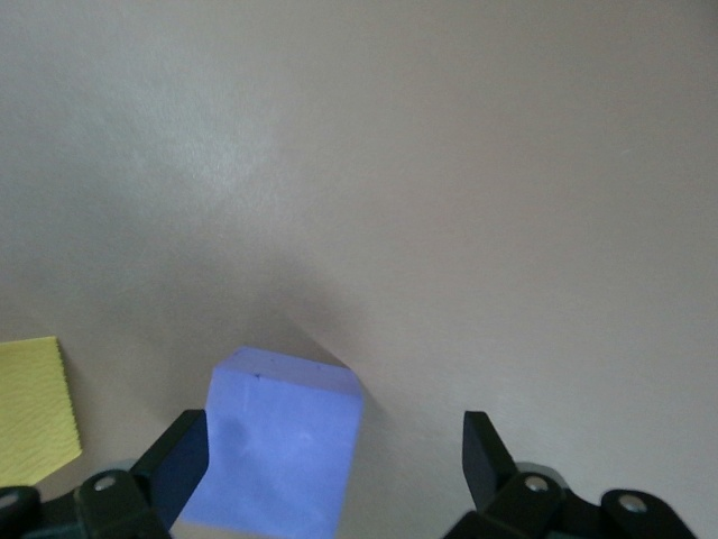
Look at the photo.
[request] To push the yellow block at column 38, row 429 off the farther of the photo's left and right edges, which side of it do I poke, right or left?
[reply] left
[request] If a vertical line is drawn on the image halfway between the yellow block at column 38, row 429 and the purple block at column 283, row 412, is the yellow block at column 38, row 429 to its right or left?
[reply] left
